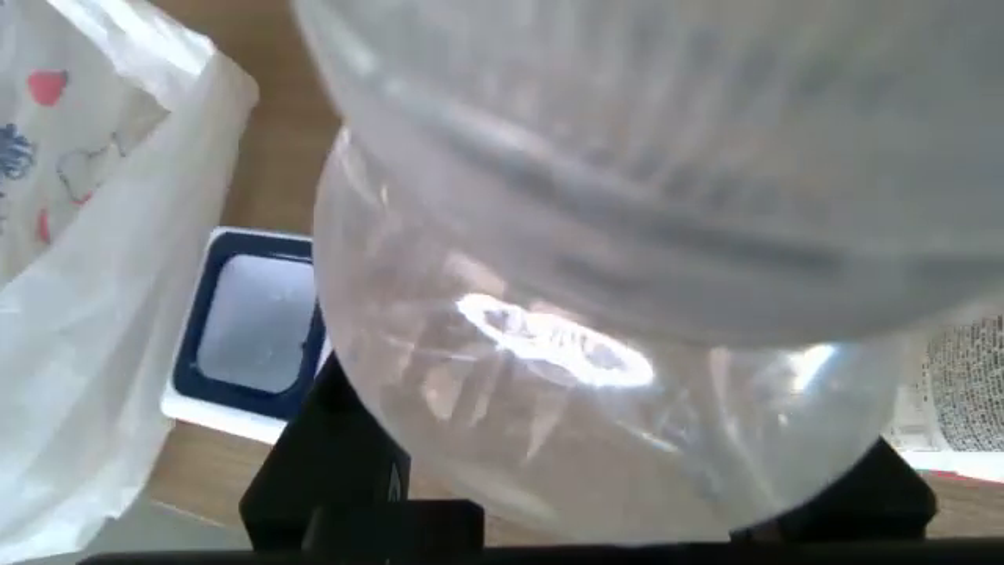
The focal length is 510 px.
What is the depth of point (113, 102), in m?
0.391
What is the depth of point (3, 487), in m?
0.266
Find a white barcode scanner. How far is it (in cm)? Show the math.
Location: (251, 339)
Edges: (228, 432), (287, 234)
Apparent size = sqrt((287 - 228)**2 + (432 - 234)**2) = 207 px
Physical size ~ 10.9 cm
Distance from the camera = focal length * physical size / apparent size = 510 * 10.9 / 207 = 26.9 cm
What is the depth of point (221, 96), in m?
0.348
